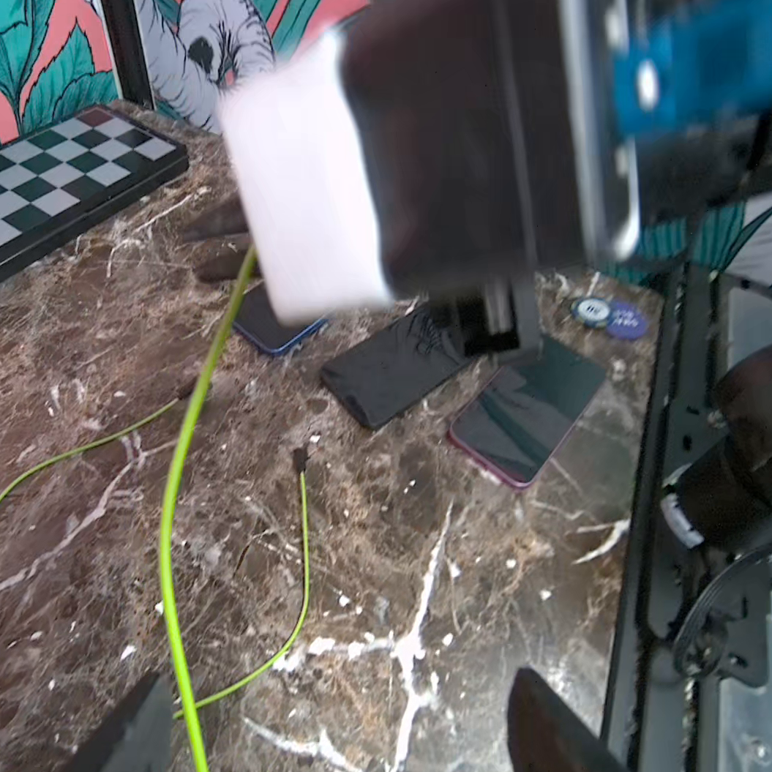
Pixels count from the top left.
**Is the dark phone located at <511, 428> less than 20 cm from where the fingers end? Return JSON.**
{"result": false}

